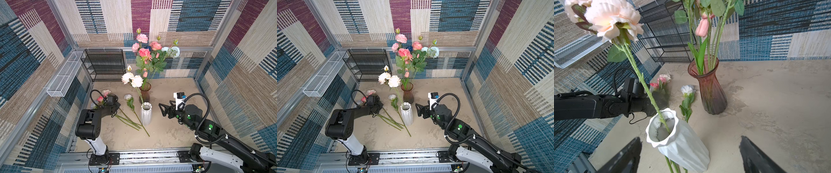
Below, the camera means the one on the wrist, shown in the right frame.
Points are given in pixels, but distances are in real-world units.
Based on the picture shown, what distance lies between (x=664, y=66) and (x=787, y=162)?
2.707 feet

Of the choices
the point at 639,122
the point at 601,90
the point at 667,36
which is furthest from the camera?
the point at 667,36

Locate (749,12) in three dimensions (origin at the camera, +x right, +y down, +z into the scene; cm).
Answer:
(25.0, -30.6, 46.5)

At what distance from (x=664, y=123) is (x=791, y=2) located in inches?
22.93

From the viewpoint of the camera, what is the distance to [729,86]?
51.9 cm

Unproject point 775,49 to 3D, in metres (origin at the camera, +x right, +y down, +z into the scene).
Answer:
(0.400, -0.170, 0.521)

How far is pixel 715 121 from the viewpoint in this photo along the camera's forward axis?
43.1cm

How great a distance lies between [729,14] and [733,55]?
0.408 metres

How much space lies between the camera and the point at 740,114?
1.368 feet

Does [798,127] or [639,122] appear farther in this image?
[639,122]

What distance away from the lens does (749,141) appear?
0.283 ft

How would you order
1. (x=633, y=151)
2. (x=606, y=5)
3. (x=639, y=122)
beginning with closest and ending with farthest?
1. (x=633, y=151)
2. (x=606, y=5)
3. (x=639, y=122)

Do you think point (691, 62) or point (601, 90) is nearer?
point (691, 62)

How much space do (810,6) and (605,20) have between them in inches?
24.32

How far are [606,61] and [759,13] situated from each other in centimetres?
82.1

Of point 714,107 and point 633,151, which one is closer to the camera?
point 633,151

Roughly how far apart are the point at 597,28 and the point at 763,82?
55.3cm

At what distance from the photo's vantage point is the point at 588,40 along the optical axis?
505mm

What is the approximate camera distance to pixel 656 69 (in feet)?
3.038

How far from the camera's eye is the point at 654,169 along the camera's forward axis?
393 millimetres

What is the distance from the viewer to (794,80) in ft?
1.413

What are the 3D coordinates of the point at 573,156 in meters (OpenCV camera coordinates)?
(-0.609, 0.337, 0.548)

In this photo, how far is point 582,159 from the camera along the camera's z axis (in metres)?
0.539
